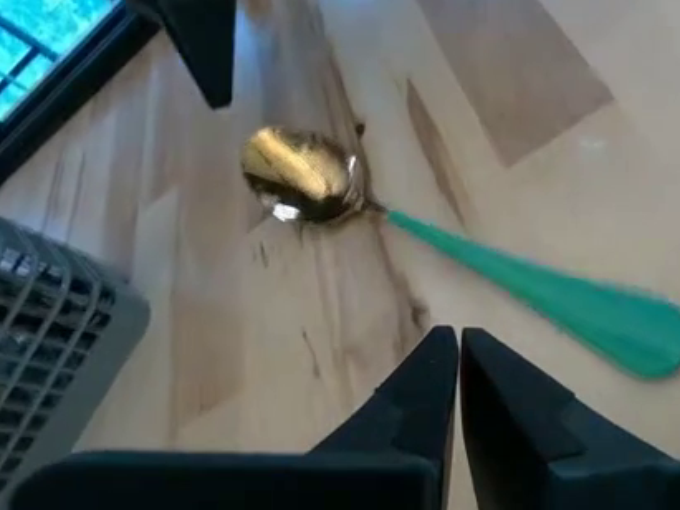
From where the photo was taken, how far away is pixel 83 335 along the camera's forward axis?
0.283 m

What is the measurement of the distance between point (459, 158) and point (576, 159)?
0.047 metres

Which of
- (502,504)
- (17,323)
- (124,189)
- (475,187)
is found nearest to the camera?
(502,504)

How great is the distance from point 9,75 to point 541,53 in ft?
12.130

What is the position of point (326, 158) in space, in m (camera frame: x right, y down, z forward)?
(-0.005, -0.042, 0.235)

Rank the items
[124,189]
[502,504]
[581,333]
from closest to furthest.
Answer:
[502,504], [581,333], [124,189]

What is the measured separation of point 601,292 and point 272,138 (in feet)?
0.508

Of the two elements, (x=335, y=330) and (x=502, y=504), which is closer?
(x=502, y=504)

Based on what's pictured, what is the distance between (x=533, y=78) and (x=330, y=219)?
0.329 feet

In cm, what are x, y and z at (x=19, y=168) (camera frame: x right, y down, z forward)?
(-32.5, -8.9, 59.2)

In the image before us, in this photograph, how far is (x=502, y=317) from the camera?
0.537ft

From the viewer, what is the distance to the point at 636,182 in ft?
0.501

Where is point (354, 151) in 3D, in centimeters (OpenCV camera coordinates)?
(0.8, -4.7, 24.8)

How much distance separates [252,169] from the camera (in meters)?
0.246

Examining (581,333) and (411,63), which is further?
(411,63)

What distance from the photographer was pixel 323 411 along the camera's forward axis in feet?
0.640

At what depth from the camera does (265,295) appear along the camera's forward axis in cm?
24.5

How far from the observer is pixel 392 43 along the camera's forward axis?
26.6 cm

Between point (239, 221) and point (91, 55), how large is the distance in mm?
329

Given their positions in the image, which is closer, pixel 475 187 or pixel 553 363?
pixel 553 363

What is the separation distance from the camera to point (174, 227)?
1.075 ft

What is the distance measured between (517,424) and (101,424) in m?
0.272

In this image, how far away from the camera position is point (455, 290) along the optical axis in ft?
0.589
